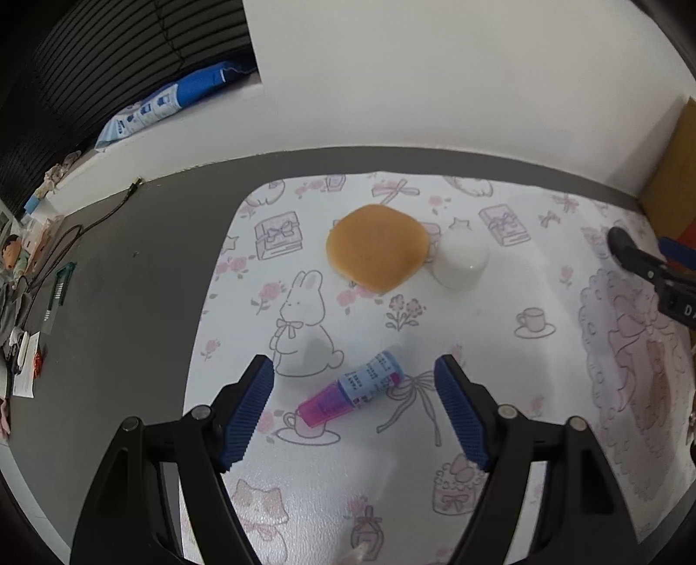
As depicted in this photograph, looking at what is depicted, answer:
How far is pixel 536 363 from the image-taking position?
0.137 m

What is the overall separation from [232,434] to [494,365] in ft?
0.469

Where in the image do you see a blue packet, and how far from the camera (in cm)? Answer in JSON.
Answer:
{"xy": [161, 106], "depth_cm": 17.0}

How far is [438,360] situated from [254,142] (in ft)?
0.902

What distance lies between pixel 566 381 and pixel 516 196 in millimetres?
168

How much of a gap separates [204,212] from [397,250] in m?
0.188

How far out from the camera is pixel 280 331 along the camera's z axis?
161 millimetres

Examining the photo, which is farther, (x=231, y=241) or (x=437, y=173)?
(x=437, y=173)

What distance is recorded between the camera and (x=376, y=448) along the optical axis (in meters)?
0.124

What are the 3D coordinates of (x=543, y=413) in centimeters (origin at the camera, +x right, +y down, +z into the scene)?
(11.7, 7.8, 12.1)

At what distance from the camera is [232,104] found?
0.201 meters

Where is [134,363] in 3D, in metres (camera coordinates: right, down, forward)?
(-0.176, 0.061, 0.152)

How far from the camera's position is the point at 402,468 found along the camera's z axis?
0.118 metres

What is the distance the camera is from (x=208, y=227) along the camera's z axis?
21.2 centimetres

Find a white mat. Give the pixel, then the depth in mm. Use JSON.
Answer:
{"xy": [500, 356], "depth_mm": 143}

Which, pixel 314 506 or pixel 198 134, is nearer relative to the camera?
pixel 314 506

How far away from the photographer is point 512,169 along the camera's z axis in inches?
8.95

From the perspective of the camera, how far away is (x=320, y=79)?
0.185 m

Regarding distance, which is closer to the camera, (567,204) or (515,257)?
(515,257)

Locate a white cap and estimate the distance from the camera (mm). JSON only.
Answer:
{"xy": [460, 263], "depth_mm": 148}
